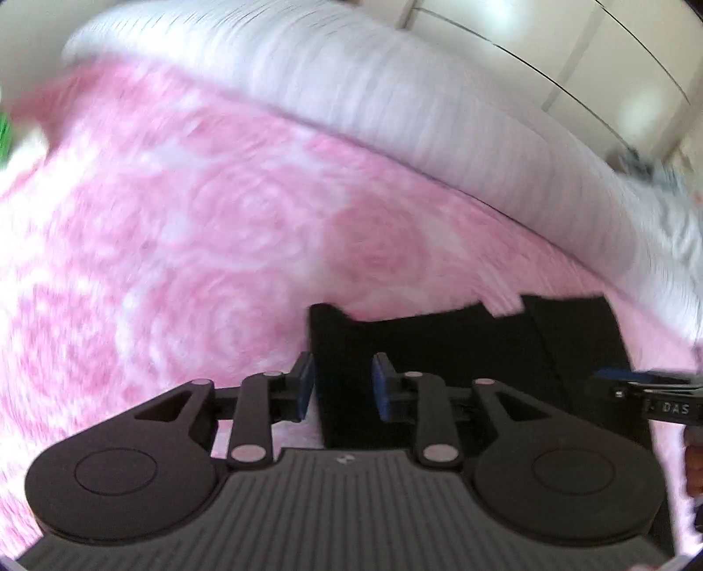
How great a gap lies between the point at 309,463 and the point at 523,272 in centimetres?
40.0

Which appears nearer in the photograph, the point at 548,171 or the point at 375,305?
the point at 375,305

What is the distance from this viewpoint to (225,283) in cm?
23.5

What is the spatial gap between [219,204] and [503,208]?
383mm

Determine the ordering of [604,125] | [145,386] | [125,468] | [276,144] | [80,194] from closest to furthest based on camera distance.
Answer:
[125,468], [145,386], [80,194], [276,144], [604,125]

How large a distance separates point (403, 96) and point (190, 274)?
353mm

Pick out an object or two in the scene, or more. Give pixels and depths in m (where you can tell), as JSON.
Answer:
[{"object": "black garment", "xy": [440, 347]}, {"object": "pink rose bedspread", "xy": [198, 242], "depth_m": 0.247}, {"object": "white striped duvet", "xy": [396, 110], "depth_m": 0.396}]

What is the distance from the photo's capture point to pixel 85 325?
0.552ft

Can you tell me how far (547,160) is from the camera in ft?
1.28

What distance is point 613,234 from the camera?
0.41 meters

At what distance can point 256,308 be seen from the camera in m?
0.23

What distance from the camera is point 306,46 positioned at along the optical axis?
1.244 ft

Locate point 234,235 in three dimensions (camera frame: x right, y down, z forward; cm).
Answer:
(-9.2, -3.9, 26.5)

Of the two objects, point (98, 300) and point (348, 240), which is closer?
point (98, 300)

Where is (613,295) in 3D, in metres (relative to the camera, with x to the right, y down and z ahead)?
(0.492, 0.026, 0.452)

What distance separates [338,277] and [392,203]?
0.460ft

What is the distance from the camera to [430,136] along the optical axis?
1.324ft

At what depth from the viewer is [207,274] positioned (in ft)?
0.76
